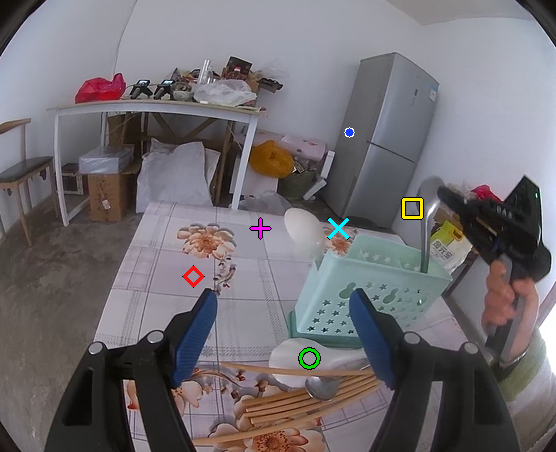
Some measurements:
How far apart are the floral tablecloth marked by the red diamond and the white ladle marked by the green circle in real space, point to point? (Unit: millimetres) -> approximately 208 mm
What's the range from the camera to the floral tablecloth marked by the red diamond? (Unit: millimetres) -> approximately 322 mm
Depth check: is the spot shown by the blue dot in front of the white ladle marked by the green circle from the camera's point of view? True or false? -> false
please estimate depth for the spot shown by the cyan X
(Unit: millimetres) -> approximately 603 mm
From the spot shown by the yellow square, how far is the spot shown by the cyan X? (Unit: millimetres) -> approximately 1670 mm
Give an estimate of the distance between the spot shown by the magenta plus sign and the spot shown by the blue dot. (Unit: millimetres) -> approximately 1822 mm
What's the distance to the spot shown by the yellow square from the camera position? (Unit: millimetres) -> approximately 1838 mm
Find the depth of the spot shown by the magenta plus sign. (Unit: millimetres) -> approximately 492 mm
